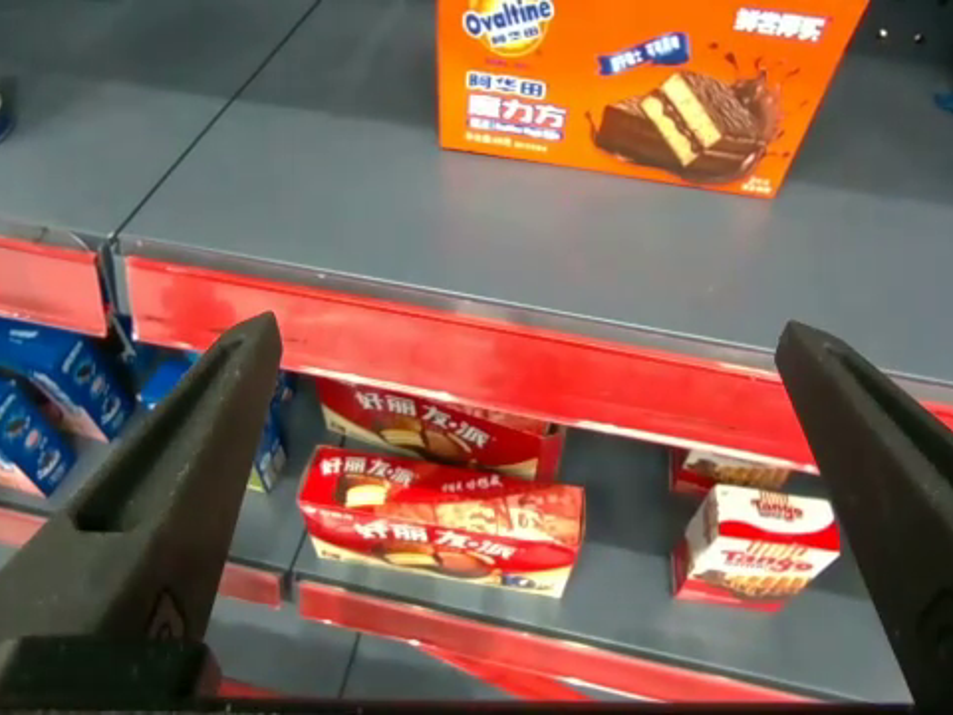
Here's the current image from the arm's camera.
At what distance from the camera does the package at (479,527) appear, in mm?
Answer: Looks like 545 mm.
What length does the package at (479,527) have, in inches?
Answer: Roughly 9.4 in at its longest.
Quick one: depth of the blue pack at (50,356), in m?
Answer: I'd estimate 0.584 m.
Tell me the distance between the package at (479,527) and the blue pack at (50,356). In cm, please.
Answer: Estimated: 41.7 cm.
